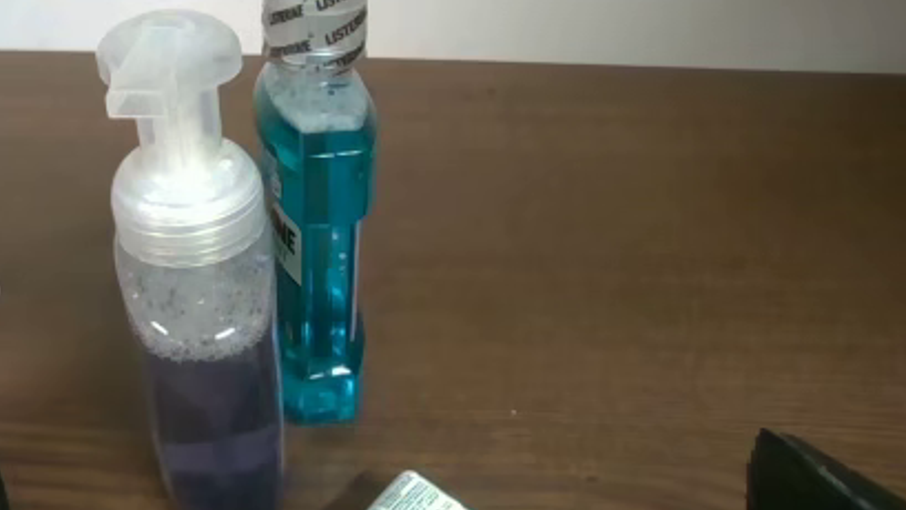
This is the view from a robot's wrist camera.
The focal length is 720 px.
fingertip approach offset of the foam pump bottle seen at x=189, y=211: 9.4 cm
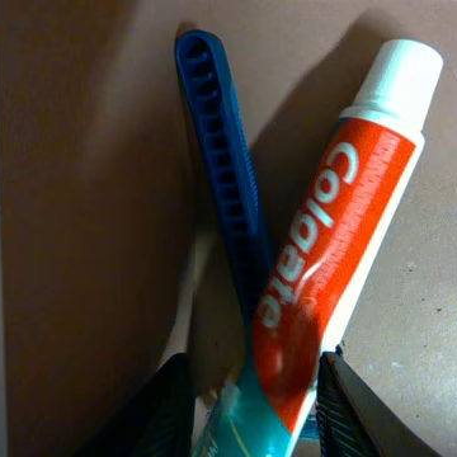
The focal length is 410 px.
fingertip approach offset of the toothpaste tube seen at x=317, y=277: 0.8 cm
